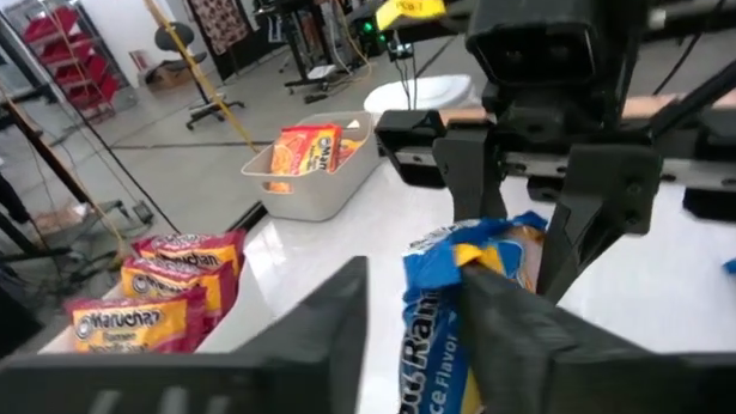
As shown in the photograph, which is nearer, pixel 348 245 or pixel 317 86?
pixel 348 245

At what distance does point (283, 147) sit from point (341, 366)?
0.55 metres

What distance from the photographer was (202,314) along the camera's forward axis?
0.34 meters

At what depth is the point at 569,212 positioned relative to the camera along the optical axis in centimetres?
16.0

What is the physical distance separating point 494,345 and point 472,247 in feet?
0.11

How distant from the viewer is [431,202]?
1.673 ft

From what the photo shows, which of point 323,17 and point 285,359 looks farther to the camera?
point 323,17

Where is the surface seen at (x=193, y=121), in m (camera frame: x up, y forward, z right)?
(0.989, 4.515, -2.023)

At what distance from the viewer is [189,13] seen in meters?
5.35

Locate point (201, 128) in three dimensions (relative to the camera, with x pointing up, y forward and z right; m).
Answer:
(0.866, 4.316, -1.841)

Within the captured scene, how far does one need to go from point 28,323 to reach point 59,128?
3.52 m

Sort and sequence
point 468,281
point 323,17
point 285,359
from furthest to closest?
point 323,17
point 468,281
point 285,359

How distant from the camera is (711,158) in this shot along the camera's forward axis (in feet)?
0.49

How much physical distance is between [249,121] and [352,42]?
1.51 m

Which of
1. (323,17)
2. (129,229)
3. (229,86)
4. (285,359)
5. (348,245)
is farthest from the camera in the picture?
(229,86)

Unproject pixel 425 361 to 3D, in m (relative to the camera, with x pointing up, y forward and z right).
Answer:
(-0.043, 0.108, 0.016)

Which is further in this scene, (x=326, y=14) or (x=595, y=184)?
(x=326, y=14)

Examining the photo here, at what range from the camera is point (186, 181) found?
316.3cm

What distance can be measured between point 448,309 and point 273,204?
1.599 ft

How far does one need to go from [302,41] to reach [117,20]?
3.01 m

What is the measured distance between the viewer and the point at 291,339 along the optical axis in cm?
6.2

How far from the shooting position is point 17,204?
2733mm

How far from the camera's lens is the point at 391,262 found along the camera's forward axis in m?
0.43
